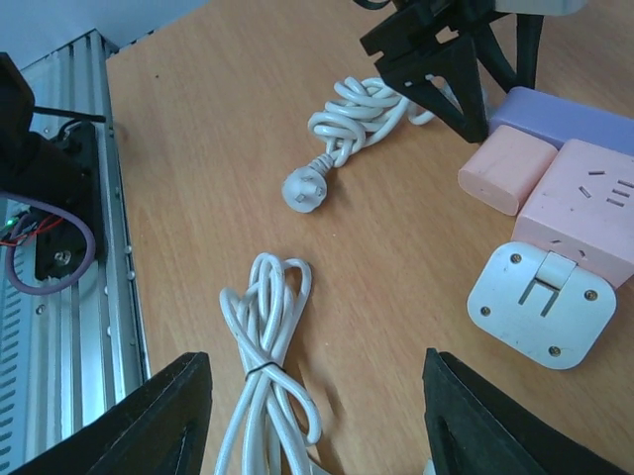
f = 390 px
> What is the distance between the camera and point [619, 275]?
19.2 centimeters
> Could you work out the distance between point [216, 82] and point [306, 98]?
12.3 centimeters
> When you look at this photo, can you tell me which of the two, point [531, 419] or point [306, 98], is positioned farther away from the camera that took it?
Point [306, 98]
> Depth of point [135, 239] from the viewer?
36.8 centimeters
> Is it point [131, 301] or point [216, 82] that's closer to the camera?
Point [131, 301]
